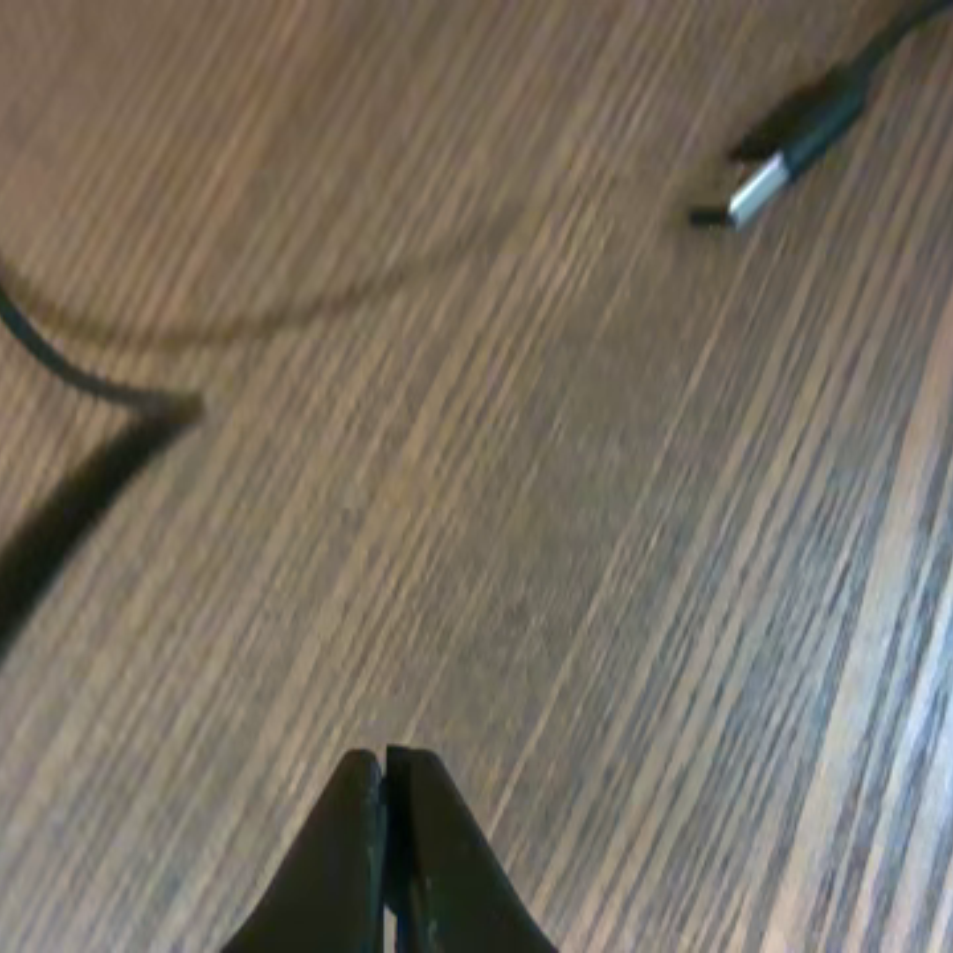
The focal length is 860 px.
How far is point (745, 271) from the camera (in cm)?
14.4
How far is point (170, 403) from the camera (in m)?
0.149
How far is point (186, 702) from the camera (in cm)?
13.5
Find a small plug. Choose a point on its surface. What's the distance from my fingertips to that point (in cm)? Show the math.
Where the fingertips would meet: pixel (392, 789), depth ≈ 9.5 cm
Small plug: pixel (816, 115), depth ≈ 14.8 cm
Forward = object depth − fingertip depth = 14.8 − 9.5 = 5.3 cm
Right of the fingertips ≈ 7.4 cm
Down from the fingertips ≈ -9.7 cm
Total distance = √(forward² + right² + down²) = √(5.3² + 7.4² + (-9.7)²) = 13.3 cm
